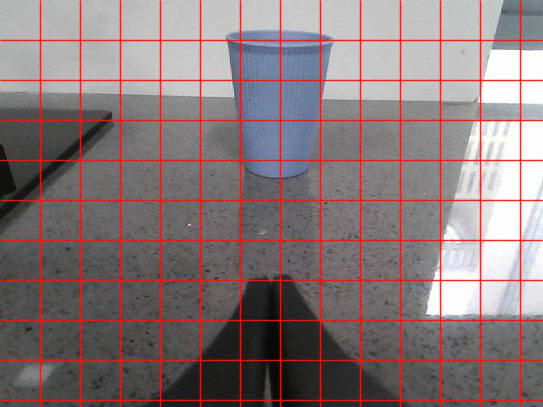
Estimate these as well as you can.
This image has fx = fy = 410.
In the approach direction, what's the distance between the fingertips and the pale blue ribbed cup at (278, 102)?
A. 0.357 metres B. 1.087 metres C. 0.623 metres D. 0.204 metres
D
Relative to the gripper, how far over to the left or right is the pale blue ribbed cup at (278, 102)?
right: 0.005 metres
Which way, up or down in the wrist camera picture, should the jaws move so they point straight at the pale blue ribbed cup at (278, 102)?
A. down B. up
B
